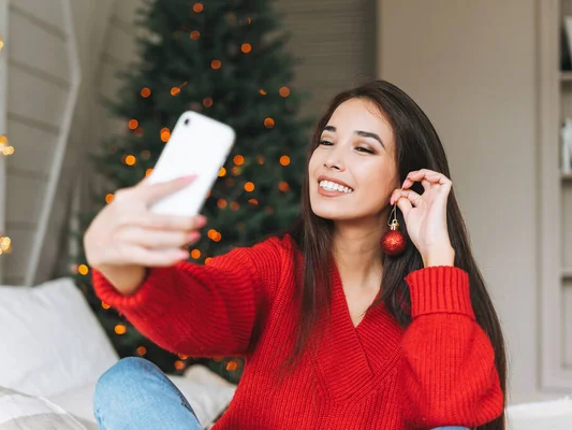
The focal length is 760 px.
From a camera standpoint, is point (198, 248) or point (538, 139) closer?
point (198, 248)

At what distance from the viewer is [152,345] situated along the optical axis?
2896 millimetres

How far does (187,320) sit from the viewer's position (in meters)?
1.13

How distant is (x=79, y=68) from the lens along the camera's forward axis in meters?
3.04

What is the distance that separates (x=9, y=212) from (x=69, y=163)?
52 centimetres

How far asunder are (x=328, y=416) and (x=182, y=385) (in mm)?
721

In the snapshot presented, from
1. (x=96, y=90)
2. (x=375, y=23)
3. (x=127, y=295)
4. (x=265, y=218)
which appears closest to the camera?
(x=127, y=295)

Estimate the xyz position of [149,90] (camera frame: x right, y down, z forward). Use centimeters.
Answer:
(-53, -48, 295)

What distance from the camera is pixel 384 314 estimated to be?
160 cm

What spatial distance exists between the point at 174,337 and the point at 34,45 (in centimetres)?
188

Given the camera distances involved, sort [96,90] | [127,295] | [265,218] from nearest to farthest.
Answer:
[127,295], [265,218], [96,90]

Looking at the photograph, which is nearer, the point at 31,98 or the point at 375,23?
the point at 31,98

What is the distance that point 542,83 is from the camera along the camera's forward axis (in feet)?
11.7

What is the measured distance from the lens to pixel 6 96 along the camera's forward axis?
253cm

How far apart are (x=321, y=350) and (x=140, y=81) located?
1.74 m

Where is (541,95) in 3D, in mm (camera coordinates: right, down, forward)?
(1188, -556, 3559)

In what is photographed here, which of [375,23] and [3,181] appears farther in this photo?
[375,23]

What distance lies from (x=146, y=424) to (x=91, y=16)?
2393 mm

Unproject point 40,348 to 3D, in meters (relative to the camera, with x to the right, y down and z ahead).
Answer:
(-0.63, 0.34, 1.95)

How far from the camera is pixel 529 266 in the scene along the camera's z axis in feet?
11.8

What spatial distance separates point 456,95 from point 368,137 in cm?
218

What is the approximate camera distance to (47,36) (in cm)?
277

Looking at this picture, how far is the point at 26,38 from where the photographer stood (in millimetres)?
2605
